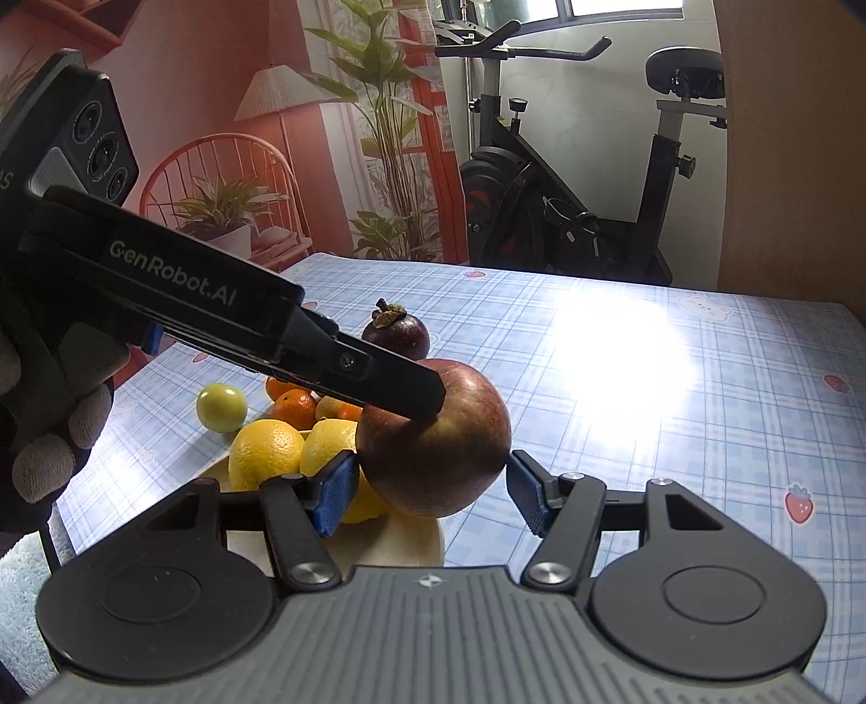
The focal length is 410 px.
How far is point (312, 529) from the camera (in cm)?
7.0
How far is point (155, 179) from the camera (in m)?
0.73
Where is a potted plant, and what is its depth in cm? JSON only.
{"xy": [217, 216], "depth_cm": 86.2}
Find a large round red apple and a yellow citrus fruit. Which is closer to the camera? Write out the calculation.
Large round red apple: at (434, 468), depth ~ 12.7 cm
Yellow citrus fruit: at (266, 448), depth ~ 23.4 cm
Compare the depths: 12.7 < 23.4
Closer to the camera: large round red apple
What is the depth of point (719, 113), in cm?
55.6
